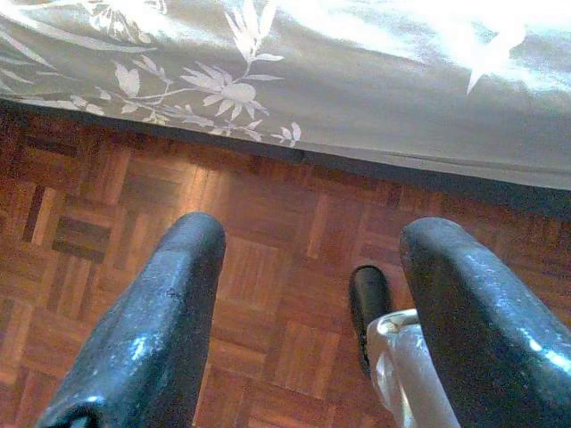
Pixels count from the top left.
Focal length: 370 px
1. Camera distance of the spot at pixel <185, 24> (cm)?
That's 32.1 cm.
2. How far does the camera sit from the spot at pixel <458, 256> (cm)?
Depth: 7.6 cm.
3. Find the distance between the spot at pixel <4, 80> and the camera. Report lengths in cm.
It's roughly 48.5 cm from the lens.
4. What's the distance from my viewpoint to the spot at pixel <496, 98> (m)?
It's about 0.287 m away.
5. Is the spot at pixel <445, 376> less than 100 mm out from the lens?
Yes.
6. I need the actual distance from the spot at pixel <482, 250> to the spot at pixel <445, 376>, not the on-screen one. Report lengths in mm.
30 mm
